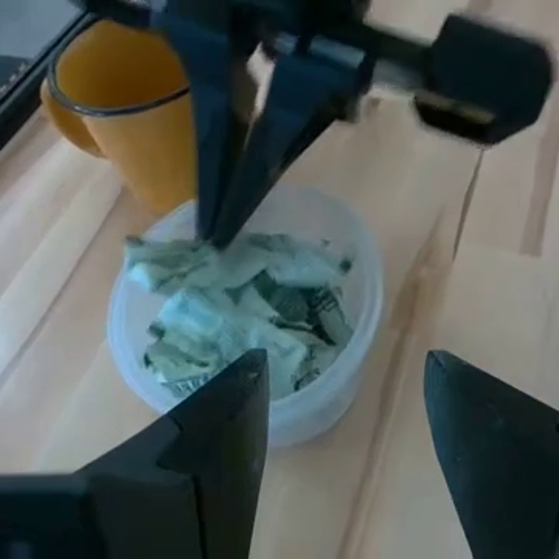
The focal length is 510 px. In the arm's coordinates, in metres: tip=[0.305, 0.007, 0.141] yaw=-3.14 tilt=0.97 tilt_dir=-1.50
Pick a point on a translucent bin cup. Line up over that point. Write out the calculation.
Translucent bin cup: pixel (300, 211)
Going straight down, the gripper lands at: (358, 509)
Error right in the image ≈ -0.017 m
Error up in the image ≈ 0.098 m
Image right, in the arm's axes = (cos(yaw), sin(yaw)) = (cos(-3.14), sin(-3.14)) = (-1.000, -0.002)
Image up, in the arm's axes = (-sin(yaw), cos(yaw)) = (0.002, -1.000)
Move = error right · image right + error up · image up = -0.017 · (-1.000, -0.002) + 0.098 · (0.002, -1.000) = (0.017, -0.098) m
New position = tip + move = (0.305, 0.007) + (0.017, -0.098) = (0.322, -0.091) m
Distance to move = √(0.017² + (-0.098)²) = 0.099 m
Lined up before the move (within 0.02 m)? 0.099 ≥ 0.02, so no
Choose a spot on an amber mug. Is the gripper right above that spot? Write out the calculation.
Amber mug: pixel (114, 92)
Going straight down, the gripper lands at: (358, 509)
Error right in the image ≈ -0.136 m
Error up in the image ≈ 0.228 m
Image right, in the arm's axes = (cos(yaw), sin(yaw)) = (cos(-3.14), sin(-3.14)) = (-1.000, -0.002)
Image up, in the arm's axes = (-sin(yaw), cos(yaw)) = (0.002, -1.000)
Move = error right · image right + error up · image up = -0.136 · (-1.000, -0.002) + 0.228 · (0.002, -1.000) = (0.136, -0.228) m
New position = tip + move = (0.305, 0.007) + (0.136, -0.228) = (0.441, -0.221) m
Distance to move = √(0.136² + (-0.228)²) = 0.265 m
Lined up (within 0.02 m)? 0.265 ≥ 0.02, so no
